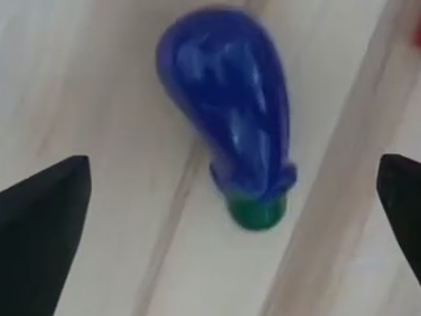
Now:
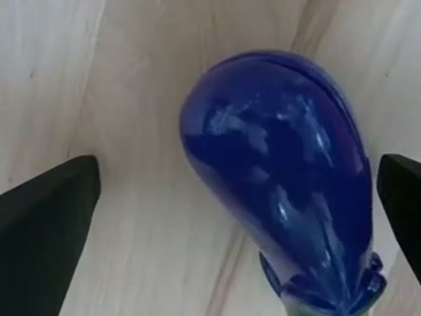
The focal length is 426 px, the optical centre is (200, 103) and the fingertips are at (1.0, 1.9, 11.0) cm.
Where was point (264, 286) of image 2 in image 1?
[212, 197]
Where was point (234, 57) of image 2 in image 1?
[195, 10]
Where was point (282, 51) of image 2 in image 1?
[230, 7]
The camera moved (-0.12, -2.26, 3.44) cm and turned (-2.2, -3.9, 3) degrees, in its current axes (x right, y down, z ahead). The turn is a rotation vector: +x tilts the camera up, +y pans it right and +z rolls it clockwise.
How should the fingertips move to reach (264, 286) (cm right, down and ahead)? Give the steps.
Same point in image 1: (212, 197)
Lens distortion: small
With the camera's turn undone = (212, 197) rotated by (2.2, 3.9, -3) degrees = (245, 179)
Shift in y = 179 - 286 = -107 px
Pixels from centre = 179 - 103 = 76 px
Depth = (focal length * move down - pixels from centre * move ahead) / shift = (426 * (-2.26) - 76 * 3.44) / (-107) = (-962.76 - 261.44) / (-107) = -1224.2 / (-107) = 11.4 cm
Right of the camera = (x - centre x) * depth / focal length = (264 - 200) * 11.4 / 426 = 1.7 cm
Down from the camera = (y - centre y) * depth / focal length = (286 - 103) * 11.4 / 426 = 4.9 cm
Offset = (right, down, depth) - fingertips = (1.7, 4.9, 11.4) - (1.0, 1.9, 11.0) = (0.7, 3.0, 0.4) cm
Between the fingers? no
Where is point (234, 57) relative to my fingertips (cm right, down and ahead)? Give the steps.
Same point in image 1: (195, 10)
Lens distortion: small
With the camera's turn undone = (195, 10) rotated by (2.2, 3.9, -3) degrees = (219, -8)
Shift in y = -8 - 57 = -65 px
Pixels from centre = -8 - 103 = -111 px
Depth = (focal length * move down - pixels from centre * move ahead) / shift = (426 * (-2.26) - (-111) * 3.44) / (-65) = (-962.76 - (-381.84)) / (-65) = -580.92 / (-65) = 8.9 cm
Right of the camera = (x - centre x) * depth / focal length = (234 - 200) * 8.9 / 426 = 0.7 cm
Down from the camera = (y - centre y) * depth / focal length = (57 - 103) * 8.9 / 426 = -1.0 cm
Offset = (right, down, depth) - fingertips = (0.7, -1.0, 8.9) - (1.0, 1.9, 11.0) = (-0.3, -2.9, -2.1) cm
Between the fingers? no
